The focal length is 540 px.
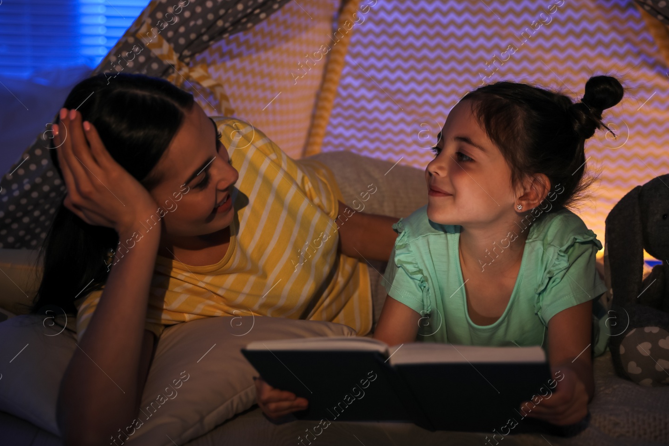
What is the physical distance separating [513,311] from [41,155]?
4.27ft

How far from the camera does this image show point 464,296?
1125mm

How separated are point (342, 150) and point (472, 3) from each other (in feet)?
2.19

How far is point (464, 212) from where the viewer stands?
1.04 metres

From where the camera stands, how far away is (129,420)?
0.91m

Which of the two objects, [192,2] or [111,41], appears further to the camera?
[111,41]

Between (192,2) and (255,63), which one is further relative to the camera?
(255,63)

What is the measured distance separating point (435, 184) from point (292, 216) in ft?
1.17

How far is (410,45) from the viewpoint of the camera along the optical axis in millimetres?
1928

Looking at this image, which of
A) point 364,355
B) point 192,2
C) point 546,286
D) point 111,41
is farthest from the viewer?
point 111,41

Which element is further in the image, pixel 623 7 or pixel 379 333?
pixel 623 7

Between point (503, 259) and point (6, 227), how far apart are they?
137 centimetres

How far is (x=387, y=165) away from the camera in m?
1.63

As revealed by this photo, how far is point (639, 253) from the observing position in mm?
1239

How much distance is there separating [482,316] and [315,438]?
17.0 inches

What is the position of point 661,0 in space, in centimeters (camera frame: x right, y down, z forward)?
(90, -61, 150)

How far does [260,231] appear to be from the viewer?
4.03ft

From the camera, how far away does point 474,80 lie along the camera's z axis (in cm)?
192

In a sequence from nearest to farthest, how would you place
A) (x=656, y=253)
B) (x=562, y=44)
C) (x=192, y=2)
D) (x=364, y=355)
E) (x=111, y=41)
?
1. (x=364, y=355)
2. (x=656, y=253)
3. (x=192, y=2)
4. (x=562, y=44)
5. (x=111, y=41)

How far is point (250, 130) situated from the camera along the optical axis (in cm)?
129

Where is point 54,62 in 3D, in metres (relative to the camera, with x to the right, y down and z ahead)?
(-1.10, -0.63, 2.13)

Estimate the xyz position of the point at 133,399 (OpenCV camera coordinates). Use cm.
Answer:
(-34, 30, 92)

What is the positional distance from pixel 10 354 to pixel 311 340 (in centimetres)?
68
